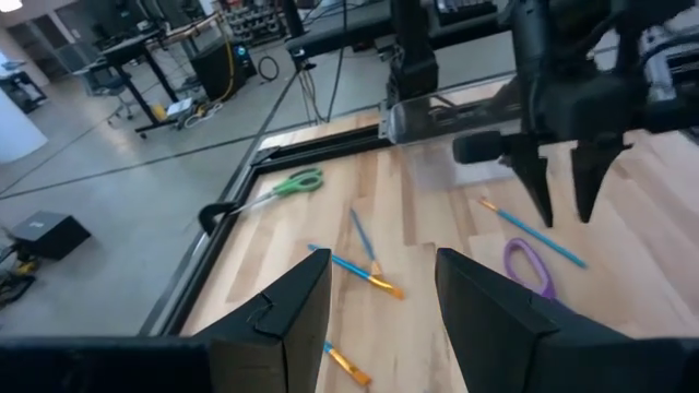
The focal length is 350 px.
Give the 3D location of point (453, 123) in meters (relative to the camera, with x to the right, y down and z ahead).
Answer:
(0.179, -0.134, 0.624)

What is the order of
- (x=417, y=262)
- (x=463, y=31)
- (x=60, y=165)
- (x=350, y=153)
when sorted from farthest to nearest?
(x=60, y=165), (x=463, y=31), (x=350, y=153), (x=417, y=262)

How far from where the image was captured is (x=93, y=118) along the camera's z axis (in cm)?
518.5

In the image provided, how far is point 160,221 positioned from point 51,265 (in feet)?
2.81

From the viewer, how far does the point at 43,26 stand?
4545mm

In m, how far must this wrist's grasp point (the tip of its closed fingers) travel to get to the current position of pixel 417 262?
0.37

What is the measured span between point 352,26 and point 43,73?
597.3 centimetres

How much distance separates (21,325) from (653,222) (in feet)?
9.90

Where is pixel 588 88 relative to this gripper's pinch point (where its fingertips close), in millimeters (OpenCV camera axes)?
(161, -100, 145)

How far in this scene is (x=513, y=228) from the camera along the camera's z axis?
18.11 inches

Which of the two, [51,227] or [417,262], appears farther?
[51,227]

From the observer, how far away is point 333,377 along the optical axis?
0.38 m

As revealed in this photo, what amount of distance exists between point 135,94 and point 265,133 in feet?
6.47

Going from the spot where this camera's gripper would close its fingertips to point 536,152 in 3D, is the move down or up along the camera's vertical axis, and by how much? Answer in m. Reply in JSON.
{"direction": "up", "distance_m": 0.062}

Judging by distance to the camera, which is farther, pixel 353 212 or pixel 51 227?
pixel 51 227

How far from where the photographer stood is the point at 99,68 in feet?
12.58

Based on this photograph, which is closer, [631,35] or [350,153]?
[631,35]

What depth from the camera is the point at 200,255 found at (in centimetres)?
59.3

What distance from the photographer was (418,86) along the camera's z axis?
0.62 m

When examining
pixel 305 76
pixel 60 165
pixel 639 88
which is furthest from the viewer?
pixel 60 165

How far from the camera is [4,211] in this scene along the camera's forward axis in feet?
12.10

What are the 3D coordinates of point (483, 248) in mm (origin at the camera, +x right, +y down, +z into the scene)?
(167, 62, 449)

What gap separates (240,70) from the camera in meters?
4.80

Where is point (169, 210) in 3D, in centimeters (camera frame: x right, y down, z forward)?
(-140.8, 7.9, 271.5)

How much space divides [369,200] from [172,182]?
2.98 metres

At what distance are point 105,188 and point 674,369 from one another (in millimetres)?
4228

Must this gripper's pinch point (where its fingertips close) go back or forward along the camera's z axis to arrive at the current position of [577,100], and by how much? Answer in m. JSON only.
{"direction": "forward", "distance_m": 0.143}
